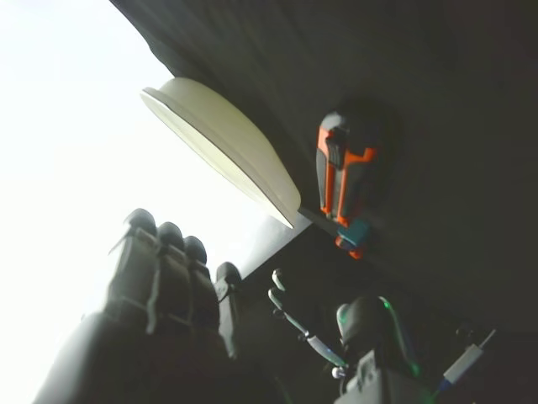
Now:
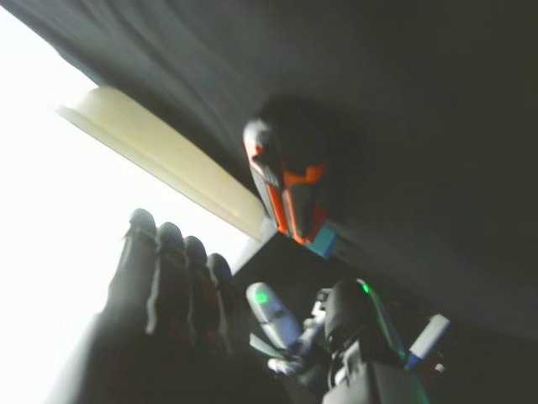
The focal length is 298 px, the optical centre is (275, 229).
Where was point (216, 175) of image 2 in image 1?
[271, 160]
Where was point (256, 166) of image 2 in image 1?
[325, 146]
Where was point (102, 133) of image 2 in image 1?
[186, 112]
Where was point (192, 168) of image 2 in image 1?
[253, 151]
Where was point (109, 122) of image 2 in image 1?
[192, 104]
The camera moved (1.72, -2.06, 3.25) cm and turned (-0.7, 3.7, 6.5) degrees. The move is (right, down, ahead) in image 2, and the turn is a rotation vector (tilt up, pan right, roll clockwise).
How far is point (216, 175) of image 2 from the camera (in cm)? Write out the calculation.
Match in image 1: (271, 160)
Lens distortion: small
With the camera's turn undone = (271, 160) rotated by (0.7, -3.7, -6.5) degrees = (244, 158)
Shift in x = 244 - 216 = 28 px
Pixels from centre = 244 - 275 = -31 px
Depth = (focal length * move right - pixels from centre * move ahead) / shift = (298 * 1.72 - (-31) * 3.25) / 28 = (512.56 - (-100.75)) / 28 = 613.31 / 28 = 21.9 cm
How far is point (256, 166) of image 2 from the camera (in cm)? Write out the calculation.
Match in image 1: (325, 146)
Lens distortion: small
With the camera's turn undone = (325, 146) rotated by (0.7, -3.7, -6.5) degrees = (296, 139)
Shift in x = 296 - 256 = 40 px
Pixels from centre = 296 - 275 = 21 px
Depth = (focal length * move right - pixels from centre * move ahead) / shift = (298 * 1.72 - 21 * 3.25) / 40 = (512.56 - 68.25) / 40 = 444.31 / 40 = 11.1 cm
